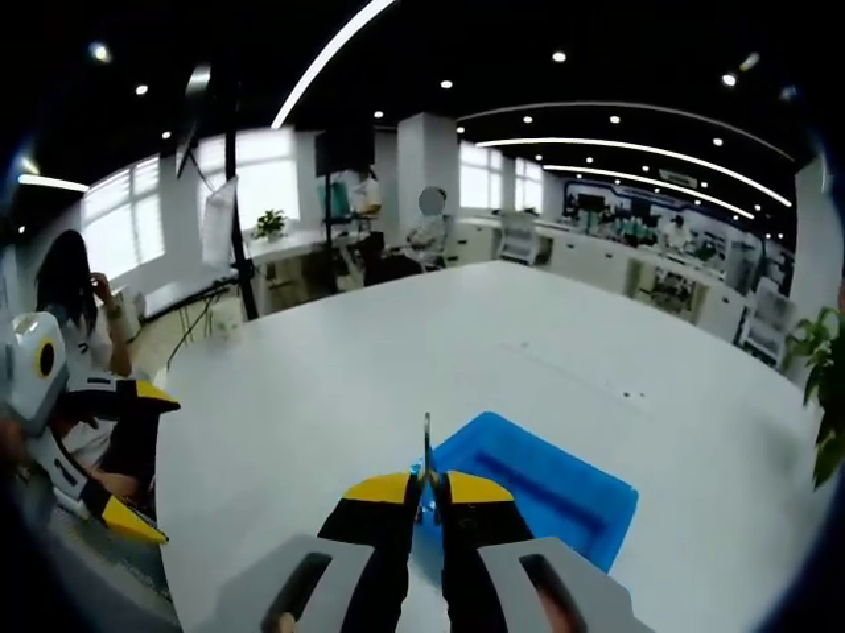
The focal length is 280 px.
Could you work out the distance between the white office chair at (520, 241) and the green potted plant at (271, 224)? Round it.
263 cm

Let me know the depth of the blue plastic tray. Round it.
20 cm

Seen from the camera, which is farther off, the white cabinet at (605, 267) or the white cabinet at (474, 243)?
The white cabinet at (474, 243)

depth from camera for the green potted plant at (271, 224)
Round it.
246 cm

